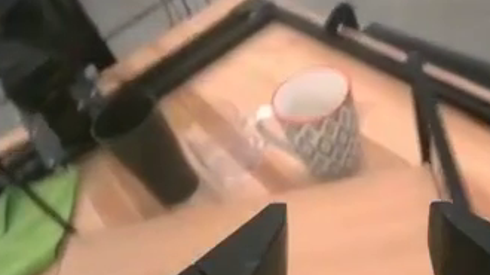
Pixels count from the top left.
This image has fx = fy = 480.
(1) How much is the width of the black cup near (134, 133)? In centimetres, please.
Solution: 6.4 cm
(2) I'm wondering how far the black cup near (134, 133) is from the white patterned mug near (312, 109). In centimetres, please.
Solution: 18.9 cm
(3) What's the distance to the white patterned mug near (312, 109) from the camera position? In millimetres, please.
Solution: 495 mm
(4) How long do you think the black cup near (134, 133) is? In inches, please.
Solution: 5.7 in
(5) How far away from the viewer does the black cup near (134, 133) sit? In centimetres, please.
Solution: 50.5 cm
